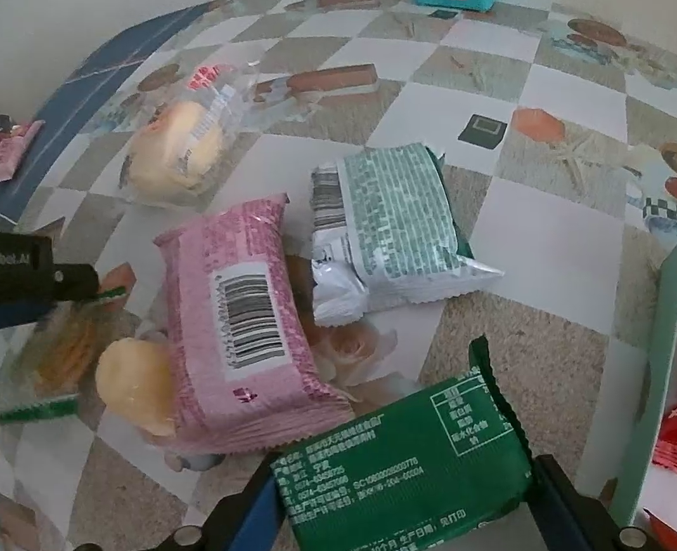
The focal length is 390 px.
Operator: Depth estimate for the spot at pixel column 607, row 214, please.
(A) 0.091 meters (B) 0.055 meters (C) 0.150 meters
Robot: (C)
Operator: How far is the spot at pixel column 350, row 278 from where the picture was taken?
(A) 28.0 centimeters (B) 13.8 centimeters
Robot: (B)
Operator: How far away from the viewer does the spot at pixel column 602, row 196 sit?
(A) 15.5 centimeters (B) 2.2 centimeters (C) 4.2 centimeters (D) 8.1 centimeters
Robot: (A)
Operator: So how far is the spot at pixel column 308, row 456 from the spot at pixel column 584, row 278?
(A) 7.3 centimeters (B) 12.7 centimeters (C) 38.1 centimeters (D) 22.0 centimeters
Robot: (B)
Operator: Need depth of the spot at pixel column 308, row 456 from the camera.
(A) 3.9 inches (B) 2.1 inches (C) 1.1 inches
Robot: (A)
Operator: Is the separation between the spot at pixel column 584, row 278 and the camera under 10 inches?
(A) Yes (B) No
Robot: (A)
